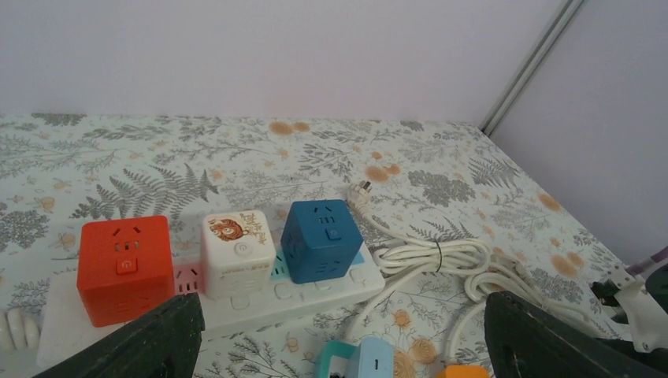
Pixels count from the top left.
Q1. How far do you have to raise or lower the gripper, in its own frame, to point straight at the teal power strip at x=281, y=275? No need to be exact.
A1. 6 in down

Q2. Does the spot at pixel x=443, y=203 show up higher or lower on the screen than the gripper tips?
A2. higher

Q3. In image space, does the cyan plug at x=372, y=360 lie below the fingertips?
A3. yes

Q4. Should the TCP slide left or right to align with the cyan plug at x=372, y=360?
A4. right

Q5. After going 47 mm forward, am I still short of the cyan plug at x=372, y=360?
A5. yes

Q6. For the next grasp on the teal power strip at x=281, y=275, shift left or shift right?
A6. left

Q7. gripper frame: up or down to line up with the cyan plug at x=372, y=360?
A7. down

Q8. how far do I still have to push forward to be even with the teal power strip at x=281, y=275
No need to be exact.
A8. roughly 8 in

